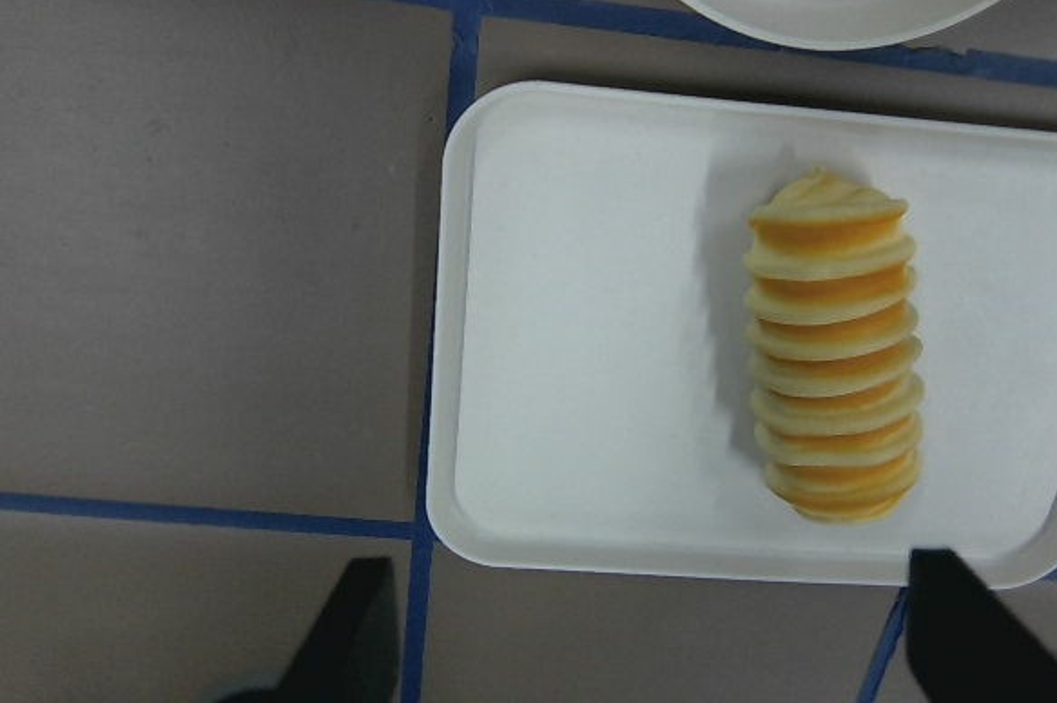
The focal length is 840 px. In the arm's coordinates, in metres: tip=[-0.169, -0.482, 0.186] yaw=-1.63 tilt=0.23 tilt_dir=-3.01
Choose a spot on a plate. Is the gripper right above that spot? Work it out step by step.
Plate: at (593, 448)
Spot straight below the gripper: (591, 255)
Offset right in the image ~ -0.001 m
Offset up in the image ~ -0.092 m
Image right, in the arm's axes = (cos(yaw), sin(yaw)) = (cos(-1.63), sin(-1.63)) = (-0.059, -0.998)
Image up, in the arm's axes = (-sin(yaw), cos(yaw)) = (0.998, -0.059)
Move = offset right * image right + offset up * image up = -0.001 * (-0.059, -0.998) + (-0.092) * (0.998, -0.059) = (-0.092, 0.006) m
Target = tip + move = (-0.169, -0.482) + (-0.092, 0.006) = (-0.261, -0.476) m
Length of the move = sqrt((-0.092)**2 + 0.006**2) = 0.092 m
Lined up (within 0.02 m)? 0.092 >= 0.02, so no
